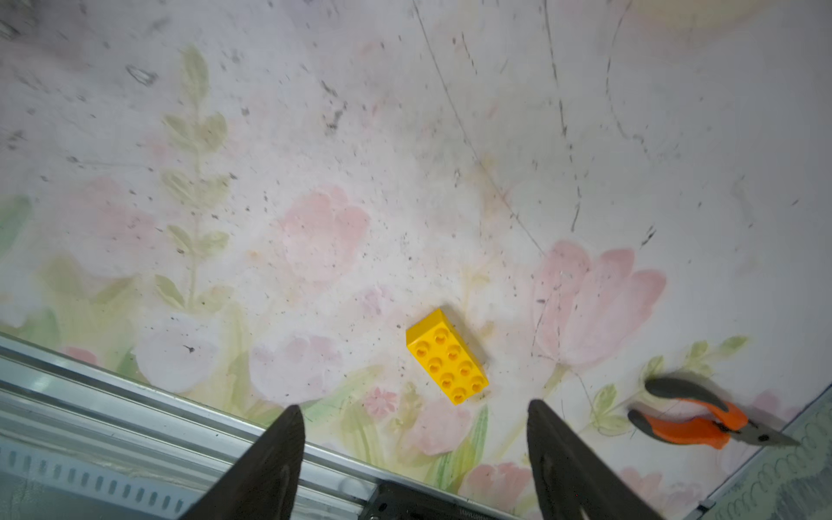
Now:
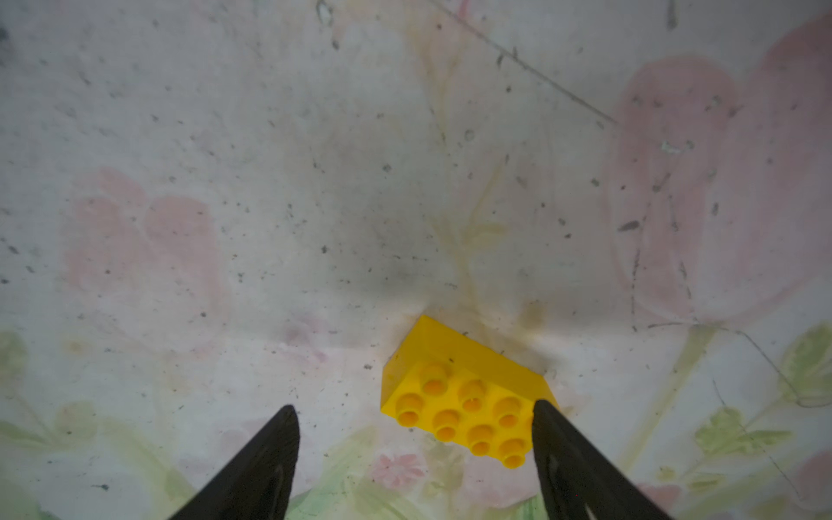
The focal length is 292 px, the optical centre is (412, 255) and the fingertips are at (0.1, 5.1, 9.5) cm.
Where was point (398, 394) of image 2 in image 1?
[419, 340]
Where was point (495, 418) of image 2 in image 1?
[458, 369]
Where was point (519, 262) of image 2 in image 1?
[491, 299]
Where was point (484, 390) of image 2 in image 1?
[459, 352]
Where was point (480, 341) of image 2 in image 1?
[459, 333]
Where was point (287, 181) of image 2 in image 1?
[410, 223]
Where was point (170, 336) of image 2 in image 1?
[308, 270]
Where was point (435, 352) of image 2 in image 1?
[444, 324]
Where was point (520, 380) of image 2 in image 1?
[475, 359]
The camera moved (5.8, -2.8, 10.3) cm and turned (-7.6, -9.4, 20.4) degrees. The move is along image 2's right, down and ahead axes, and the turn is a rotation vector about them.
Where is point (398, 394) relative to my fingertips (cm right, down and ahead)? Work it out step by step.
Match in image 1: (419, 340)
Lens distortion: small
Corrected for the turn = (419, 340) rotated by (7.6, 9.4, -20.4) degrees = (488, 285)
Parallax in y = 285 - 394 = -109 px
Pixels from centre = 285 - 255 = 30 px
Depth = (focal length * move down - pixels from centre * move ahead) / parallax = (292 * (-2.8) - 30 * 10.3) / (-109) = (-817.6 - 309) / (-109) = -1126.6 / (-109) = 10.3 cm
Right of the camera ≈ -0.5 cm
Down from the camera ≈ 4.6 cm
Offset = (right, down, depth) - fingertips = (-0.5, 4.6, 10.3) - (0.1, 5.1, 9.5) = (-0.6, -0.5, 0.8) cm
Between the fingers? maybe
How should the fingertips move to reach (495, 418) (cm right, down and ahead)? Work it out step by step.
Match in image 1: (458, 369)
Lens distortion: small
Corrected for the turn = (458, 369) rotated by (7.6, 9.4, -20.4) degrees = (536, 300)
Parallax in y = 300 - 418 = -118 px
Pixels from centre = 300 - 255 = 45 px
Depth = (focal length * move down - pixels from centre * move ahead) / parallax = (292 * (-2.8) - 45 * 10.3) / (-118) = (-817.6 - 463.5) / (-118) = -1281.1 / (-118) = 10.9 cm
Right of the camera ≈ 3.1 cm
Down from the camera ≈ 5.8 cm
Offset = (right, down, depth) - fingertips = (3.1, 5.8, 10.9) - (0.1, 5.1, 9.5) = (3.0, 0.7, 1.4) cm
Between the fingers? maybe
